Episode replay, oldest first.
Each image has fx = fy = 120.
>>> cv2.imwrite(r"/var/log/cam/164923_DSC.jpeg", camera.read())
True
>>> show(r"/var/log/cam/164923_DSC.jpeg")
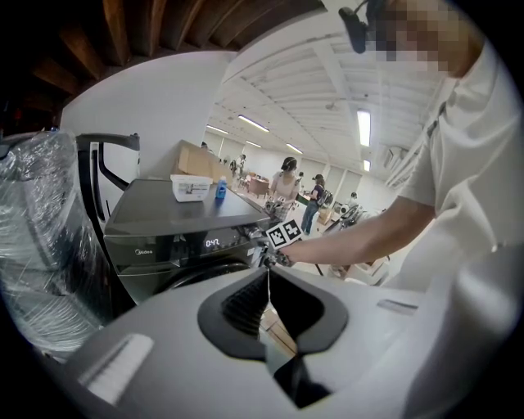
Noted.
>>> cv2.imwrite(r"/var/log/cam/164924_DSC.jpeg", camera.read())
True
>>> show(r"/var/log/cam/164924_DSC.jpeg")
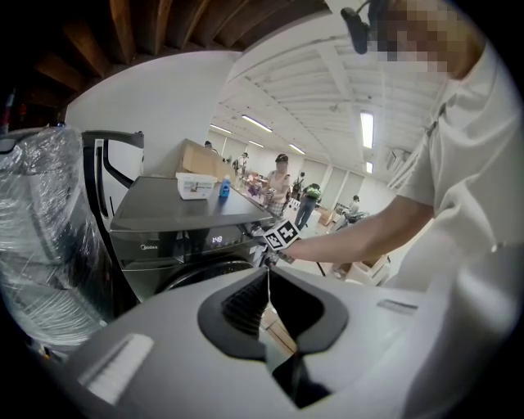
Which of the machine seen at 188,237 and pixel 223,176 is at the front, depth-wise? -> the machine seen at 188,237
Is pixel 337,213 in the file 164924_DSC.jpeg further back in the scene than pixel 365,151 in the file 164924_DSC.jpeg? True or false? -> true
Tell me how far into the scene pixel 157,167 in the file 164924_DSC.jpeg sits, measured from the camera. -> 1.12 m
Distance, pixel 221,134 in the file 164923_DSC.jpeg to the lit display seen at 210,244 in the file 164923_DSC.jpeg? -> 5.79 m
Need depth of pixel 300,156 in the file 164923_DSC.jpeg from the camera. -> 4.79 m
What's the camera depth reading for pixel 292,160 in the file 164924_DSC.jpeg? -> 4.86 m
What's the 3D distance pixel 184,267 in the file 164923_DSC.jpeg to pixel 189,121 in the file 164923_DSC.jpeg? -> 1.65 m
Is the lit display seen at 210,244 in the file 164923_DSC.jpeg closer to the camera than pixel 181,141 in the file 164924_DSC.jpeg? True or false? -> true
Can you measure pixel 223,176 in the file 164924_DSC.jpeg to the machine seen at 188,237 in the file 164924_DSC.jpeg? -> 0.93 m
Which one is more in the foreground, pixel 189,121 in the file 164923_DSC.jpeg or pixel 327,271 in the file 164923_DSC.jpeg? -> pixel 189,121 in the file 164923_DSC.jpeg
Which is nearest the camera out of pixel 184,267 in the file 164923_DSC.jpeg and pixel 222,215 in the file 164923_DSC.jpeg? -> pixel 184,267 in the file 164923_DSC.jpeg
